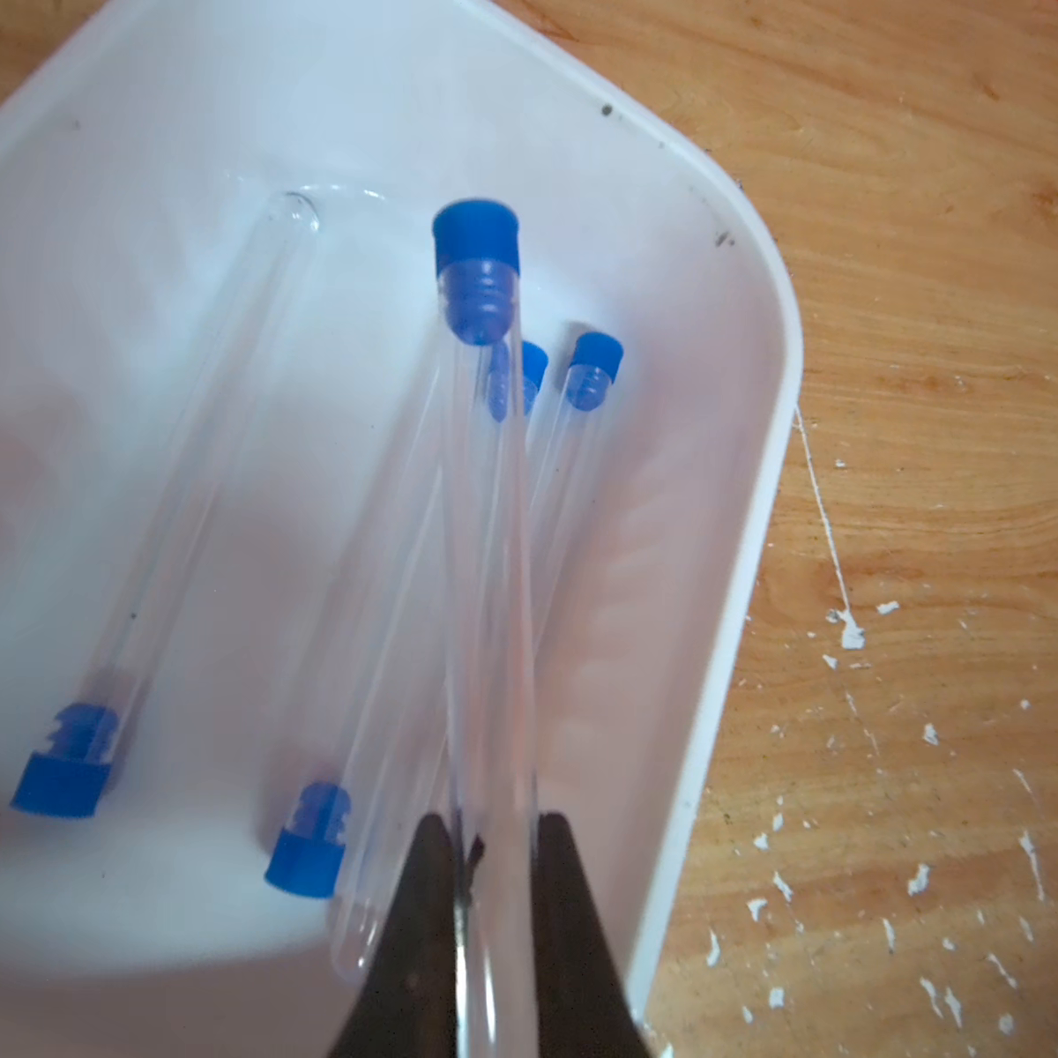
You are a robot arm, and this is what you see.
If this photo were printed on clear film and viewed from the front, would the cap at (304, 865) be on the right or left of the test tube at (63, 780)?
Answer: right
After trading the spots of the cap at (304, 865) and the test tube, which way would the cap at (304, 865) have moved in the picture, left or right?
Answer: left
